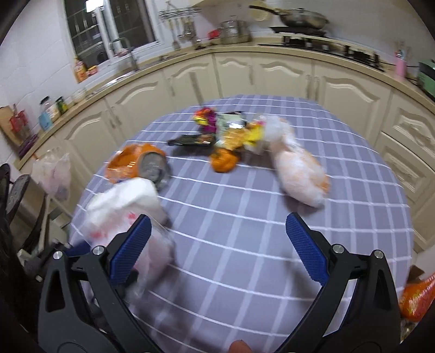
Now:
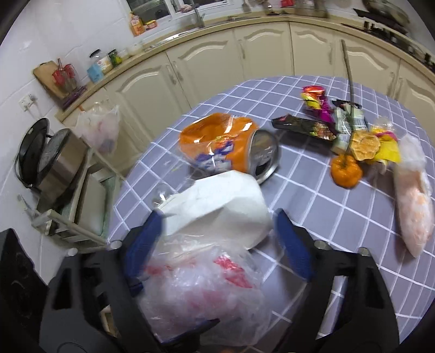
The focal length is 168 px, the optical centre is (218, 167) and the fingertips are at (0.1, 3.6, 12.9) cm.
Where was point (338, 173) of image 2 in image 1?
[214, 164]
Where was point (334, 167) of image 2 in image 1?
[212, 160]
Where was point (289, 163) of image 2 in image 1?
[180, 167]
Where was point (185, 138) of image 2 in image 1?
[110, 168]
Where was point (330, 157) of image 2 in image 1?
[213, 156]
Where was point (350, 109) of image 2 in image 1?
[228, 117]
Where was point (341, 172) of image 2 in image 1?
[215, 161]
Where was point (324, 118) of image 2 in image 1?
[210, 130]
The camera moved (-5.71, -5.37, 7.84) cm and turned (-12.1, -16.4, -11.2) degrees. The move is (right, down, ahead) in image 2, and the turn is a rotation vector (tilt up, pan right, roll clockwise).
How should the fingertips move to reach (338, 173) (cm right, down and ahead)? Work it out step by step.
Same point in image 1: (214, 164)
Lens distortion: too large to triangulate
Depth ~ 13.9 cm
Right of the camera ~ 12.2 cm
Down from the camera ~ 0.6 cm
From the fingertips = (right, down, depth) - fingertips = (12.2, 0.6, 13.9) - (0.1, 3.6, 12.9) = (12.1, -3.0, 1.0) cm
Between the fingers? no
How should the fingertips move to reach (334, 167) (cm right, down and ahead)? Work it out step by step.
Same point in image 1: (212, 160)
Lens distortion: too large to triangulate
Depth ~ 14.6 cm
Right of the camera ~ 12.1 cm
Down from the camera ~ 0.0 cm
From the fingertips = (right, down, depth) - fingertips = (12.1, 0.0, 14.6) - (0.1, 3.6, 12.9) = (12.0, -3.6, 1.7) cm
Between the fingers? no
